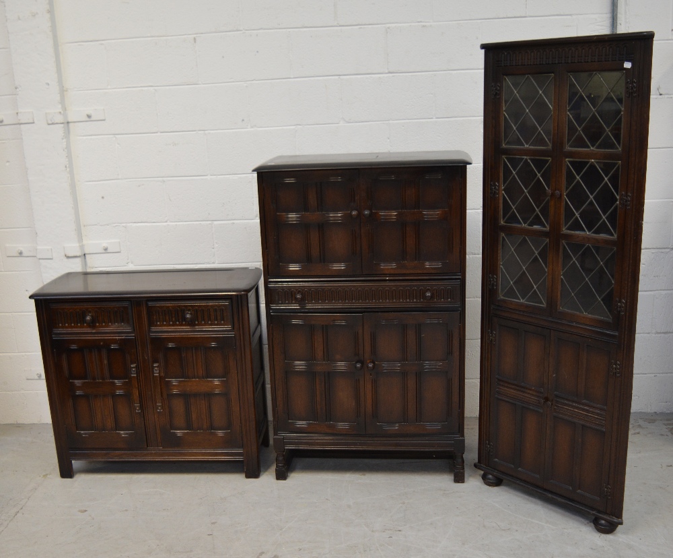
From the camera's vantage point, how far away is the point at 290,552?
3027 millimetres

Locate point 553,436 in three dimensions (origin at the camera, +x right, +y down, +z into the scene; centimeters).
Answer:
(97, 71, 322)

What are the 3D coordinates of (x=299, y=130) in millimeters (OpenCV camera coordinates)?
(-203, -807, 3900)

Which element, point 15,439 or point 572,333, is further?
point 15,439

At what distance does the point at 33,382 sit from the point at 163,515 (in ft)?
4.89

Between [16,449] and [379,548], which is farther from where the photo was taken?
[16,449]

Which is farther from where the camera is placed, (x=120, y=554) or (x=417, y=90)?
(x=417, y=90)

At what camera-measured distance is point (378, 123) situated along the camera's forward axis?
12.7ft

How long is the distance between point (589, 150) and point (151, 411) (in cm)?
238

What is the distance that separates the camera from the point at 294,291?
135 inches

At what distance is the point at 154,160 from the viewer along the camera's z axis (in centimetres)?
396

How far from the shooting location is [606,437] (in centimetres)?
304

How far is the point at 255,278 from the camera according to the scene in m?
3.67

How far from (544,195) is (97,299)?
213 cm

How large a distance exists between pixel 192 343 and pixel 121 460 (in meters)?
0.74

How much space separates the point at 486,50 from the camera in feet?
10.1

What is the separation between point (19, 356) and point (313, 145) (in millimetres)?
2163

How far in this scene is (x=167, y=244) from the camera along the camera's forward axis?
4.07 m

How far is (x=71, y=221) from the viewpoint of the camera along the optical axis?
4.00 meters

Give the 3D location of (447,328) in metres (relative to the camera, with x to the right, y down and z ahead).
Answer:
(0.53, 0.24, 3.42)

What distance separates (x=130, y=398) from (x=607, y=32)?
3.07m
